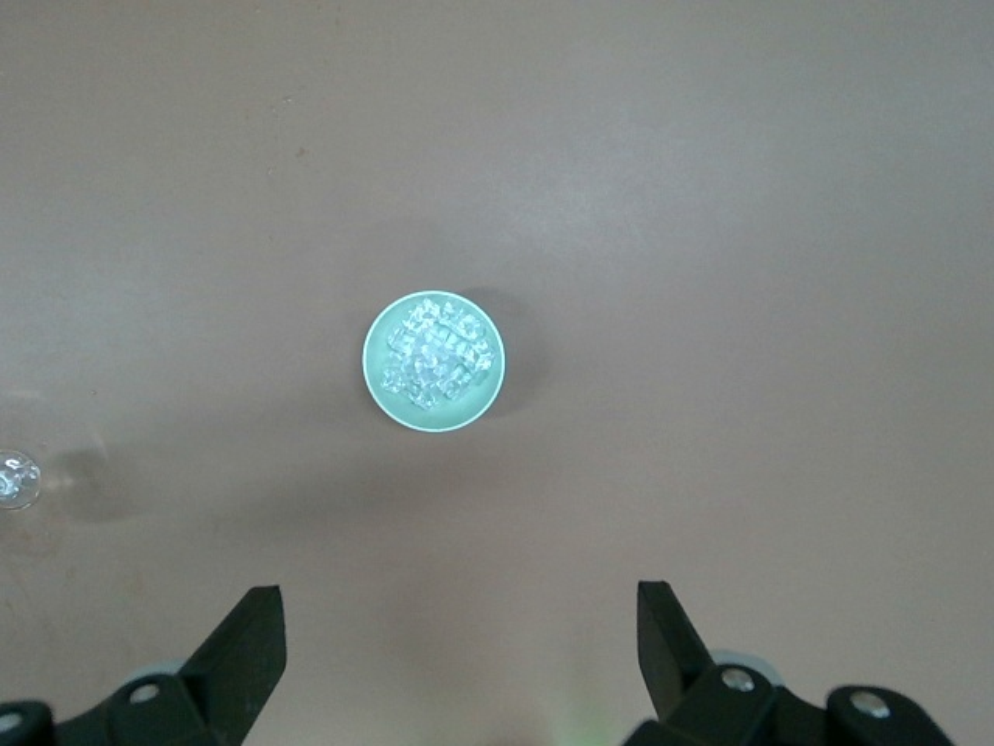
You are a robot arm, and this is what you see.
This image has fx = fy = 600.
How far from the camera would you say the ice bowl at (x=435, y=362) is?
A) 308 mm B) 596 mm
-> B)
Measured side to side, is the ice bowl at (x=435, y=362) larger than 300 mm?
A) Yes B) No
-> B)
